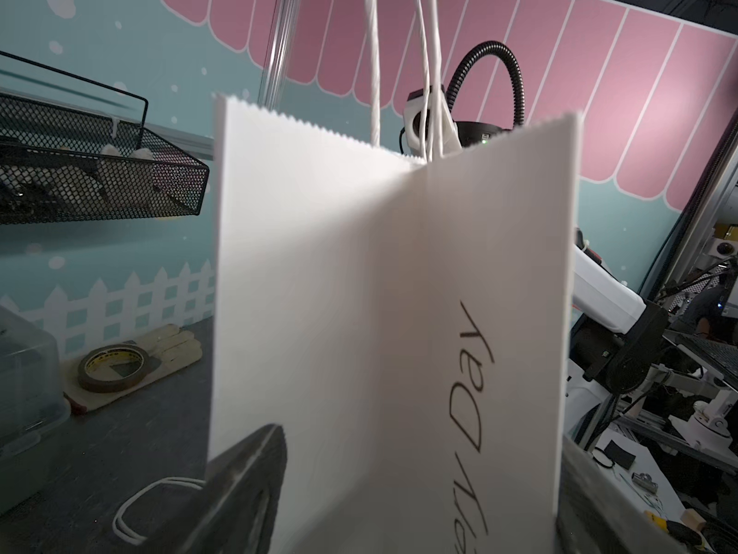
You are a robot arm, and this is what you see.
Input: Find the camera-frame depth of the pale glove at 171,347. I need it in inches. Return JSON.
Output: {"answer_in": 29.4}
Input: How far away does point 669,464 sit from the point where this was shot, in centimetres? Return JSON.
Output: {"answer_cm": 96.9}
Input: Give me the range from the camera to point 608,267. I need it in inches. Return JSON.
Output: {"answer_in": 24.9}
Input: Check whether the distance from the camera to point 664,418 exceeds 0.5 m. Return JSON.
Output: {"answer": true}
